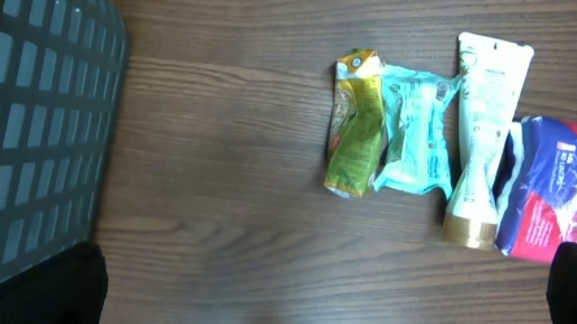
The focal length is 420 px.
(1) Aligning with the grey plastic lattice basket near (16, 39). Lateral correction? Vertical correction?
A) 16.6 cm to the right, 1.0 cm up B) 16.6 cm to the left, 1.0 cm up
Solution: B)
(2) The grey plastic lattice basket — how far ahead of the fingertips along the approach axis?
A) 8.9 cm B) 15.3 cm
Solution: B)
